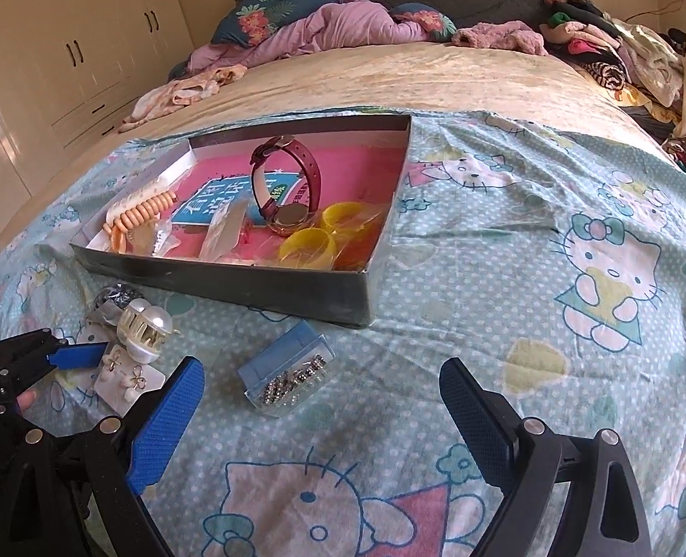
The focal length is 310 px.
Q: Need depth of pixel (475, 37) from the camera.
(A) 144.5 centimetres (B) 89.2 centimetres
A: B
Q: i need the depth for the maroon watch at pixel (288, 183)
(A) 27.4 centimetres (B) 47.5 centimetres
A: A
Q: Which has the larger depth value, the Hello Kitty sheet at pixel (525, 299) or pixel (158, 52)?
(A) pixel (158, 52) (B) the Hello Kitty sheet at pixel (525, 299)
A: A
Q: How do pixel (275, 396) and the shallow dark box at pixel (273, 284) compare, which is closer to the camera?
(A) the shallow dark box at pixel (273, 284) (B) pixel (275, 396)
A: B
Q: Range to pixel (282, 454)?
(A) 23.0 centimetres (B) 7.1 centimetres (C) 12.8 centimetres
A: C
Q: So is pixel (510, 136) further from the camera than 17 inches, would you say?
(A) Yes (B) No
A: B
